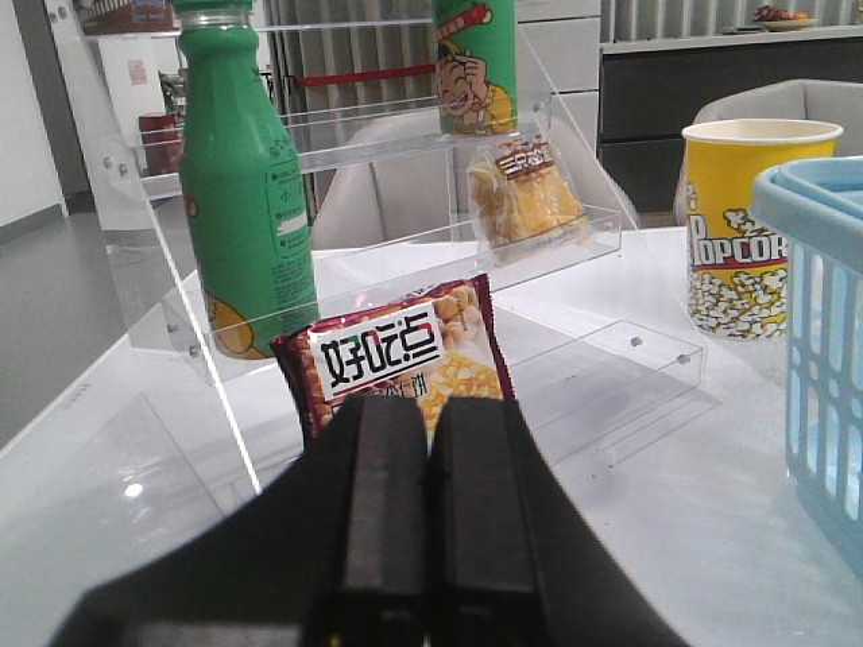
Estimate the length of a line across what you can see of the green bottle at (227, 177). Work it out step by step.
True span ≈ 6.4 cm
Endpoints: (181, 186), (299, 164)
Span in pixels = √((299 − 181)² + (186 − 164)²) = 120 px
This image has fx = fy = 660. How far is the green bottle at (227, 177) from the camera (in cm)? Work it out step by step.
Distance from the camera = focal length × true span ÷ span in pixels = 660 × 6.4 ÷ 120 = 35.2 cm
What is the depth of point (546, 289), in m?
0.742
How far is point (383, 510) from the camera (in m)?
0.083
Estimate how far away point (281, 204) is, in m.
0.363
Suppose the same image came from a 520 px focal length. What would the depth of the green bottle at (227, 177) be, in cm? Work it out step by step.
Distance from the camera = focal length × true span ÷ span in pixels = 520 × 6.4 ÷ 120 = 27.7 cm
